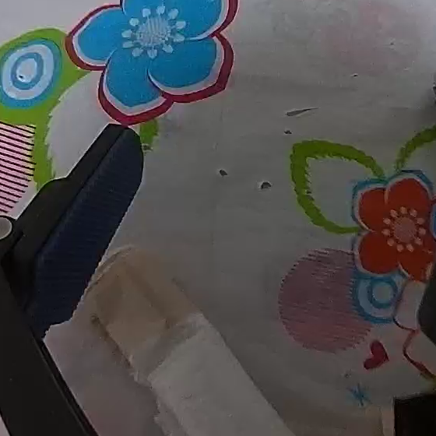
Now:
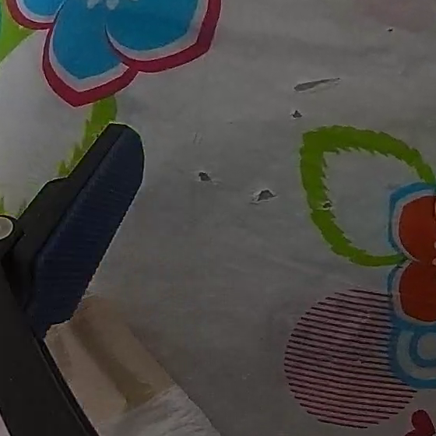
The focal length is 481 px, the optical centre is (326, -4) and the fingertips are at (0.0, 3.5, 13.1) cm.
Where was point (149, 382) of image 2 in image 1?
[180, 309]
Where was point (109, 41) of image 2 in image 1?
[150, 80]
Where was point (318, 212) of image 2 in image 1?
[302, 197]
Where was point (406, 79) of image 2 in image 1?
[366, 108]
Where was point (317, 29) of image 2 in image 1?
[303, 74]
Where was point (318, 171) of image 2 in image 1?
[303, 170]
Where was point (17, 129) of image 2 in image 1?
[79, 142]
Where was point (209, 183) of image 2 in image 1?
[225, 177]
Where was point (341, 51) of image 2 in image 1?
[320, 89]
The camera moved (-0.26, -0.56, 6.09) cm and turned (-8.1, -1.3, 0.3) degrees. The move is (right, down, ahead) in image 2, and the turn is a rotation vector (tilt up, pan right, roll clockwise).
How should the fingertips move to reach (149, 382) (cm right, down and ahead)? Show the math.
Same point in image 1: (180, 309)
Lens distortion: too large to triangulate
Estimated depth ≈ 7.5 cm
Right of the camera ≈ -3.9 cm
Down from the camera ≈ 8.5 cm
From the fingertips = (right, down, depth) - fingertips = (-3.9, 8.5, 7.5) - (0.0, 3.5, 13.1) = (-3.9, 5.0, -5.6) cm
Between the fingers? no
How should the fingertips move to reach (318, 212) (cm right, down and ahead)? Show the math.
Same point in image 1: (302, 197)
Lens distortion: large, but it has little effect on this depth
Without the rotation = (302, 197) rotated by (8.1, 1.3, -0.3) degrees = (315, 121)
Disparity in y = 121 - 212 = -91 px
Pixels from centre = 121 - (-4) = 125 px
Depth = (focal length * move down - pixels from centre * move ahead) / disparity = (481 * (-0.56) - 125 * 6.09) / (-91) = (-269.36 - 761.25) / (-91) = -1030.61 / (-91) = 11.3 cm
Right of the camera ≈ -0.2 cm
Down from the camera ≈ 5.4 cm
From the fingertips = (right, down, depth) - fingertips = (-0.2, 5.4, 11.3) - (0.0, 3.5, 13.1) = (-0.2, 1.9, -1.8) cm
Between the fingers? maybe
